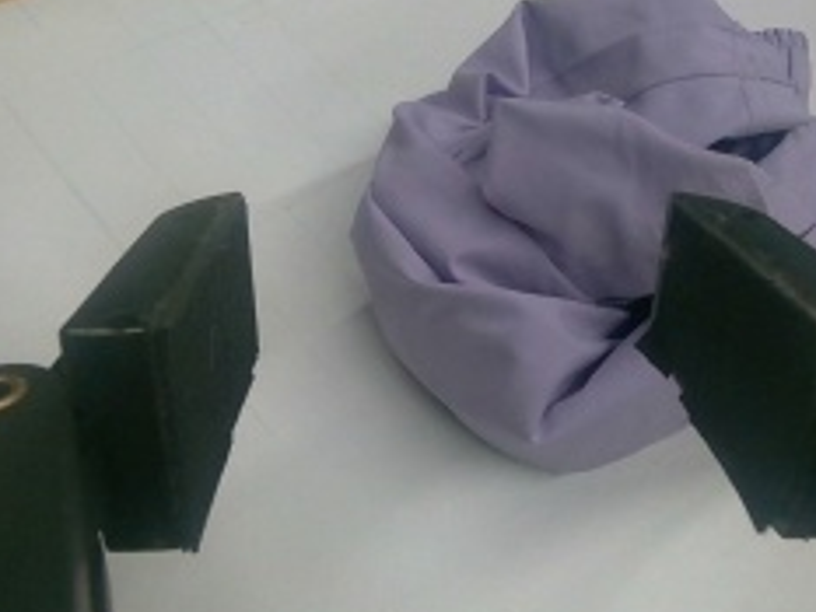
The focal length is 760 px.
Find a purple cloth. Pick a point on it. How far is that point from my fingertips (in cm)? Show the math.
Where the fingertips would meet: pixel (451, 268), depth ≈ 10.8 cm
Purple cloth: pixel (642, 92), depth ≈ 23.8 cm
Forward = object depth - fingertip depth = 23.8 - 10.8 = 13.0 cm
Right of the fingertips ≈ 6.6 cm
Down from the fingertips ≈ -6.1 cm
Total distance = √(forward² + right² + down²) = √(13.0² + 6.6² + (-6.1)²) = 15.8 cm
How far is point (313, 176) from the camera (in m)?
0.303
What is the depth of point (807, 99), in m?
0.250
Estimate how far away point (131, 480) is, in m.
0.078
